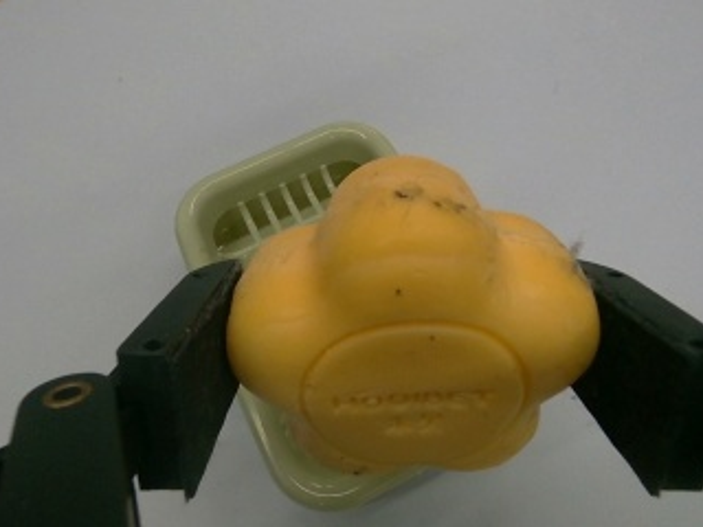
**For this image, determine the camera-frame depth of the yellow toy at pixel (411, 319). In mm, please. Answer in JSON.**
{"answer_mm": 66}

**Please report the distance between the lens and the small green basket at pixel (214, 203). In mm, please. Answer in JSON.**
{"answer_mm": 177}

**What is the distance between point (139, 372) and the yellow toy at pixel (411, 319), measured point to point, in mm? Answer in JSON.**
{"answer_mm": 38}

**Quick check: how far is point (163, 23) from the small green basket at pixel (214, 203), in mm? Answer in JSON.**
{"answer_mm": 140}

